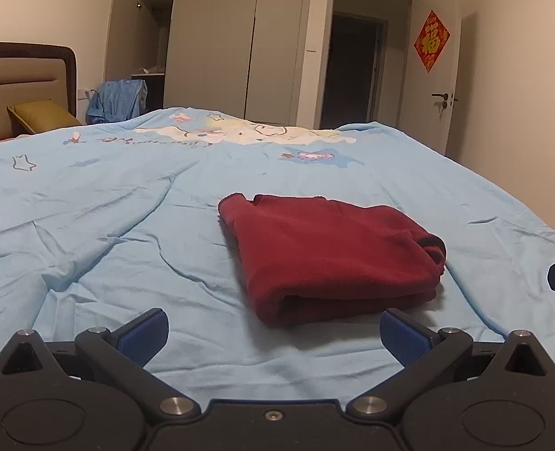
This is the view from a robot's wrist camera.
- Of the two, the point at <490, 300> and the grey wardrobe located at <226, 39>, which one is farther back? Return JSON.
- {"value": "grey wardrobe located at <226, 39>"}
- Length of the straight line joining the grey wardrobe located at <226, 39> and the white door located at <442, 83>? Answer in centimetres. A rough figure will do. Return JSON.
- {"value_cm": 195}
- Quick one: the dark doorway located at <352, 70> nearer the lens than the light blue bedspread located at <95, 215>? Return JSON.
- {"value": false}
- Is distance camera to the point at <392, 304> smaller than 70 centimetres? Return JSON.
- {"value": true}
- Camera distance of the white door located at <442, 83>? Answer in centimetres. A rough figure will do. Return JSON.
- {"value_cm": 217}
